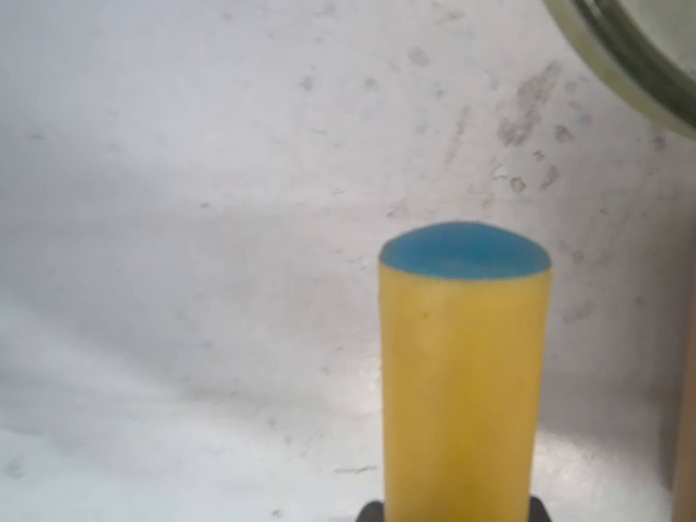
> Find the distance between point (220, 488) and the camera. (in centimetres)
15.8 centimetres.
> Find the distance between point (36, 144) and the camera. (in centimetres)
16.2 centimetres.
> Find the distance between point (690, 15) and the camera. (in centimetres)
8.9 centimetres.
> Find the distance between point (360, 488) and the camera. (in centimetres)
14.0 centimetres.
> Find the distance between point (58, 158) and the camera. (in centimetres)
16.0 centimetres.
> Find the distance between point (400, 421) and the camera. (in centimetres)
6.4 centimetres.
